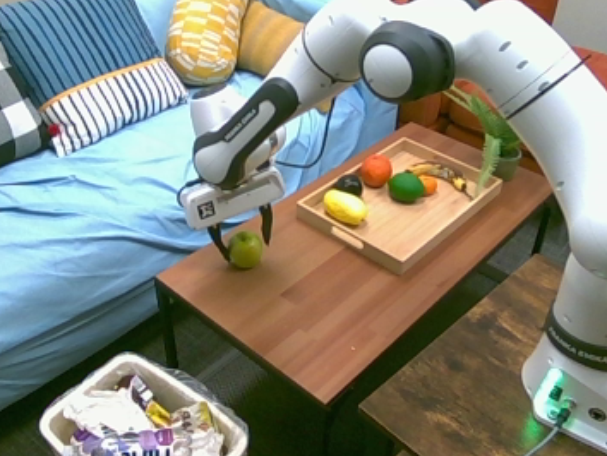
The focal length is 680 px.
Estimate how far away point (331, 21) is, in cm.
93.6
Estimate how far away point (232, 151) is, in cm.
108.1
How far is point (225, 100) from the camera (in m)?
1.184
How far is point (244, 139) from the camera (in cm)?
106.0
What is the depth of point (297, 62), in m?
0.987
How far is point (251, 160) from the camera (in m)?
1.125
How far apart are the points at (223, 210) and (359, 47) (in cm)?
48.5
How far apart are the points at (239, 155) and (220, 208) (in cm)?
24.0
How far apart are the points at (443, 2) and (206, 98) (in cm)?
46.5
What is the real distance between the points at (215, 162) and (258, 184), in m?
0.223
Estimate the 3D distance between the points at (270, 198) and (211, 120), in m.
0.215
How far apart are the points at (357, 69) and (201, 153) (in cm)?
30.0
